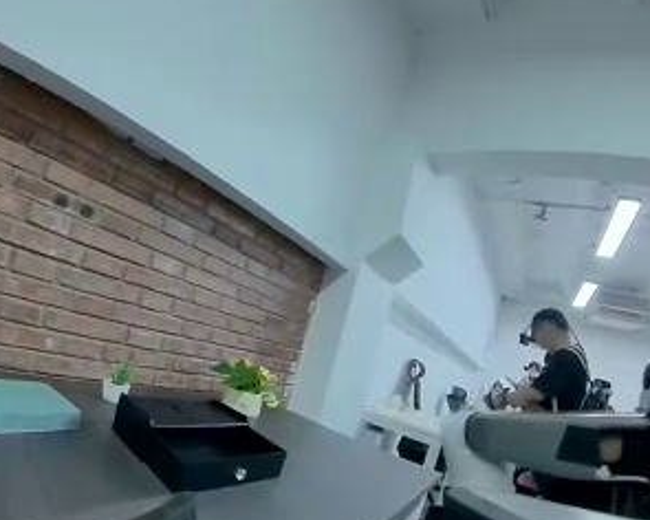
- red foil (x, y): No red foil in this image
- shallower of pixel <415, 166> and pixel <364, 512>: pixel <364, 512>
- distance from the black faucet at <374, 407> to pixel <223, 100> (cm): Not found
